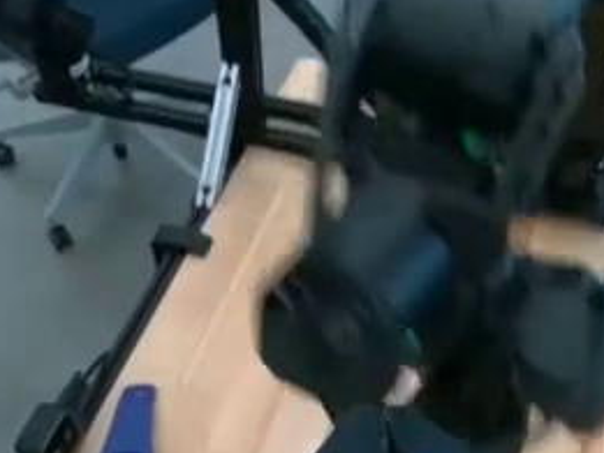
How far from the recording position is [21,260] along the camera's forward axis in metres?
1.886

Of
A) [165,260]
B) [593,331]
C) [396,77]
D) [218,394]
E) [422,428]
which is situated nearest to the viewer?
[422,428]

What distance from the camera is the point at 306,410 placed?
25.45 inches

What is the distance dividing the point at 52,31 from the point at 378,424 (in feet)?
2.821

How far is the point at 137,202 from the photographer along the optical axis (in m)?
2.023

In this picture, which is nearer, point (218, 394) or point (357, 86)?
point (357, 86)

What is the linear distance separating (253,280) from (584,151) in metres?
0.360

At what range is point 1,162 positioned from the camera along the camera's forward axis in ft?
6.963

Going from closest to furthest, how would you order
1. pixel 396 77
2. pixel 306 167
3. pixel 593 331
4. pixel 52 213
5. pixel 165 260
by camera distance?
pixel 396 77 < pixel 593 331 < pixel 165 260 < pixel 306 167 < pixel 52 213

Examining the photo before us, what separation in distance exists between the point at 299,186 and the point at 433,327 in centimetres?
57.9

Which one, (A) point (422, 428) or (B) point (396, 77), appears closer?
(A) point (422, 428)

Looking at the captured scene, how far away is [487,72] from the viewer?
262 millimetres

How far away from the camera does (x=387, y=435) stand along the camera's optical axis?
91 mm

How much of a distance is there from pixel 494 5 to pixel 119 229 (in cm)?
177.5

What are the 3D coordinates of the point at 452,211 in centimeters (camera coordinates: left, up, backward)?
(-5.5, 0.5, -27.5)

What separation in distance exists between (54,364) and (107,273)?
0.900ft

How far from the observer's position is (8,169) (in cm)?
212.1

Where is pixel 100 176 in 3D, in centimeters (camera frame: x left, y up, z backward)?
(55.1, 13.2, -209.6)

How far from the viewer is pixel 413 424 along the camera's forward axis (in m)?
0.095

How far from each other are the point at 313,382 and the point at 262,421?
383mm

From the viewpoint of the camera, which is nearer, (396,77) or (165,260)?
(396,77)

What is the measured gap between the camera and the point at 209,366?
68.1cm

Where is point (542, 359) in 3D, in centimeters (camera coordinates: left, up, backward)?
(-10.5, -5.8, -32.0)
